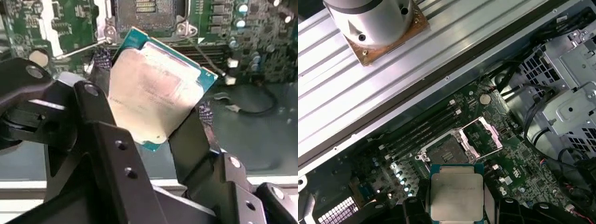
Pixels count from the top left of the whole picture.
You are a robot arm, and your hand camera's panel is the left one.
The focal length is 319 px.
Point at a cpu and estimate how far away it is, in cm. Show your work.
Location: (157, 91)
Edges: (111, 69), (187, 115)
Size in the image = √((187 - 111)² + (115 - 69)²) = 89 px
Actual size ≈ 4.1 cm
Depth = focal length · actual size / size in the image = 319 · 4.1 / 89 = 14.7 cm
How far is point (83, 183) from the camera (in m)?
0.079
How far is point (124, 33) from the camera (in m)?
0.318
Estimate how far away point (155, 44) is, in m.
0.137
